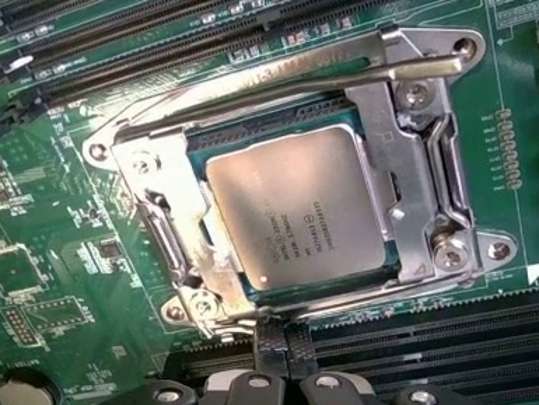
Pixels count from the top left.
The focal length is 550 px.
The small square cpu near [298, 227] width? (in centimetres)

Something like 3.8 centimetres.

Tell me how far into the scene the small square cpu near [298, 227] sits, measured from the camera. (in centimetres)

Maybe 14.2 centimetres.

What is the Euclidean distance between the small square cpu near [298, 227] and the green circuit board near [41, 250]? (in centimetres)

Just about 8.0 centimetres.

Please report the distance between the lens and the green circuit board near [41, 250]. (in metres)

0.167 metres.

